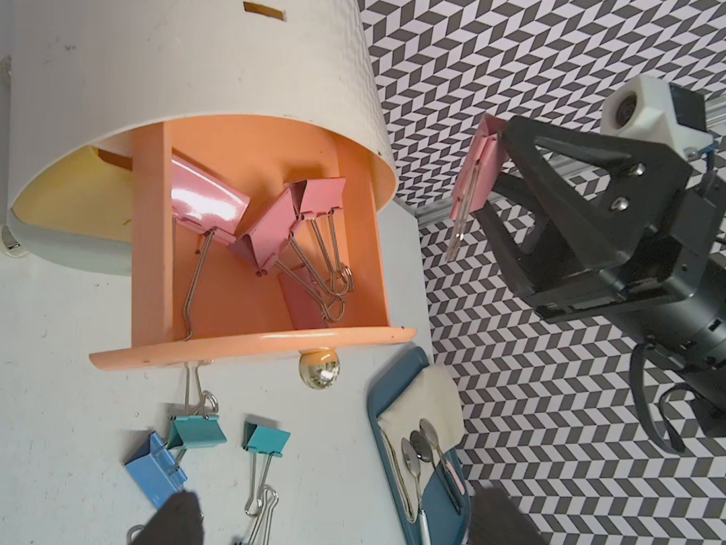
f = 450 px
- To bring the pink binder clip at column 485, row 159 horizontally closer to the blue clip at column 153, row 469, is moving it leftward in the image the wrong way? Return JSON.
- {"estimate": "no"}
- Stitching this image onto the right end of a panorama, would the pink binder clip at column 485, row 159 sit nearer the stitch line than the far edge? Return JSON.
- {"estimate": "no"}
- With respect to the blue clip at column 153, row 469, does a leftward slide of the gripper in the camera image move it away from it or toward it? Return JSON.
- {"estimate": "toward it"}
